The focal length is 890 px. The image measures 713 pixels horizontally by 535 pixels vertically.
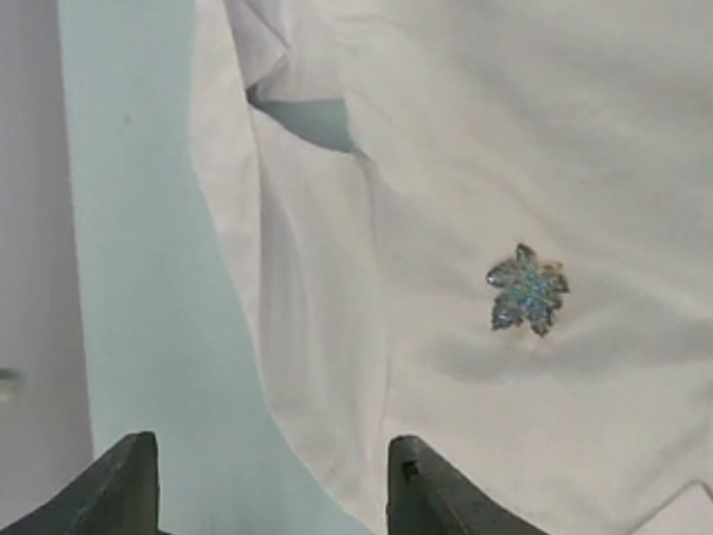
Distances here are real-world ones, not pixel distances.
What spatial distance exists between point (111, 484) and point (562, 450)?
0.32 meters

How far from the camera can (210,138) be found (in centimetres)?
54.6

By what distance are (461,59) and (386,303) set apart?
0.426ft

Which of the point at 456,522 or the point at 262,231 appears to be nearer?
the point at 456,522

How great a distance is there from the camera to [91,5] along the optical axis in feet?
2.33

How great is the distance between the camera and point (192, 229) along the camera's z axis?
62.0 centimetres

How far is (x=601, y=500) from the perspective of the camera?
389 millimetres

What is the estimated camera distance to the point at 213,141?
1.783ft

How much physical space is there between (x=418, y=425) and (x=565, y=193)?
14.6 cm

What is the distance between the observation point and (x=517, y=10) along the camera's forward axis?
16.21 inches

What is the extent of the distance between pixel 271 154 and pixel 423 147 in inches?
3.92

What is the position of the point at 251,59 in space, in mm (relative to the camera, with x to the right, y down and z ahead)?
(-63, -121, 531)

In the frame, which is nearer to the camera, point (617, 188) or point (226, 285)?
point (617, 188)

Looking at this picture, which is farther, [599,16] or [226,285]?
[226,285]

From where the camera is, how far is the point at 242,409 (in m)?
0.59

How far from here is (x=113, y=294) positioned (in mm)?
710

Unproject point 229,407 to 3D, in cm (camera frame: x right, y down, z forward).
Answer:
(-8.8, 9.7, 59.9)

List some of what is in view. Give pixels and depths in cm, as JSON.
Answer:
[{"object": "shirt", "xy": [632, 82], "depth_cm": 37.6}]
